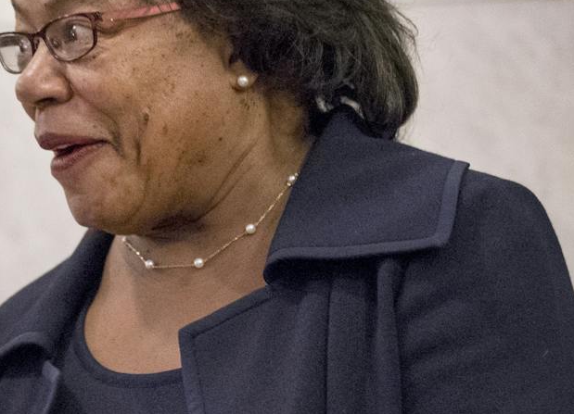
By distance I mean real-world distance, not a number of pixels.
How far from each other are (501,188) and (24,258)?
2185mm

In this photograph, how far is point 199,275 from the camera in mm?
1990

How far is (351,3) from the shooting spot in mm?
2046

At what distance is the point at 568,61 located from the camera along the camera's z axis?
11.1 feet

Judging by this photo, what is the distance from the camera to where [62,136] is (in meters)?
1.95

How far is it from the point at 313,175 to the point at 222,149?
11cm

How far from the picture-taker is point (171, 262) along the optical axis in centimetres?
202

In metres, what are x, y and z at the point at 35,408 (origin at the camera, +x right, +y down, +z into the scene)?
(-0.27, 0.22, 1.96)

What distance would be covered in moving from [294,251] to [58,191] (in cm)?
207

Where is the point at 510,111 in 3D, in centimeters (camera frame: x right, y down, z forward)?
(42, -18, 342)

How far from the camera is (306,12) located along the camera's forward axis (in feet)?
6.54

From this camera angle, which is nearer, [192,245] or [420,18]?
[192,245]

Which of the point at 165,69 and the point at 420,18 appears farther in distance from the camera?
the point at 420,18

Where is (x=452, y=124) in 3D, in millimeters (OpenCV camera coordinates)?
(316, -158, 3474)

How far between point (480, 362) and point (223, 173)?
0.41 metres

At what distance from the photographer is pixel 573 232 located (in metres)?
3.32

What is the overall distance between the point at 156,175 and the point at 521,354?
18.0 inches

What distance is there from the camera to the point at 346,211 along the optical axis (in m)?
1.88

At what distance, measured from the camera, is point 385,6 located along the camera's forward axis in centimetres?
209

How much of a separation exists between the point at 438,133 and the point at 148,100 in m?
1.60

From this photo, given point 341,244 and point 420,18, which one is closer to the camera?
point 341,244
